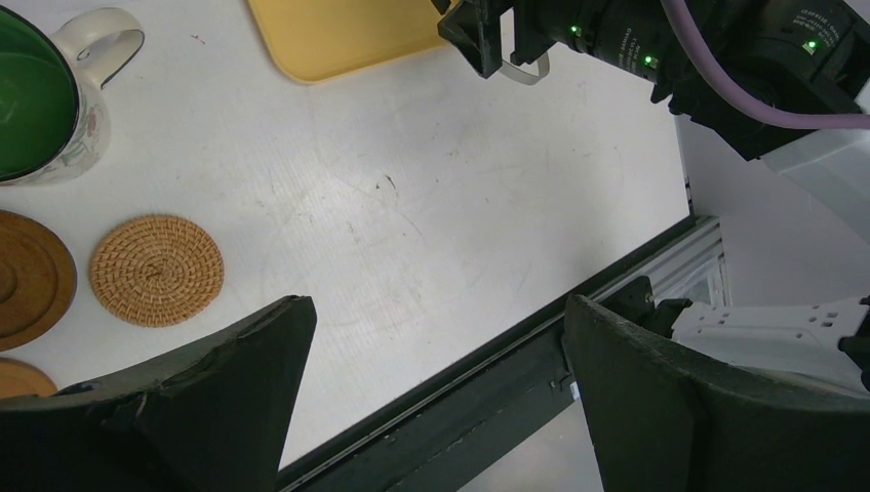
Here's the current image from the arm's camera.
**Suppose a hand presses on the camera-view right side of the patterned mug and shoves it sideways; will the patterned mug go toward the gripper or away from the gripper?
A: toward the gripper
B: away from the gripper**
B: away from the gripper

**Suppose a toy car drives from the woven coaster at pixel (155,261) straight to the photo's right side. Does it have to cross the middle of the photo?
A: no
B: yes**
B: yes

